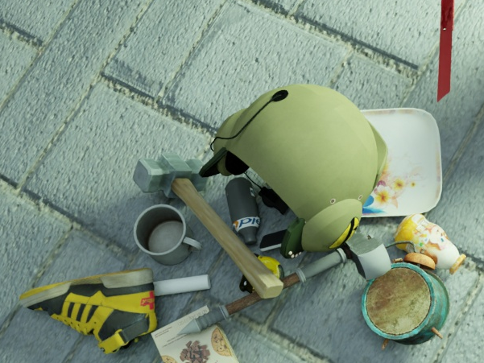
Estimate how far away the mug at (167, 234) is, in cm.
118.1
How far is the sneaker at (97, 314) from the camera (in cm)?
116.1
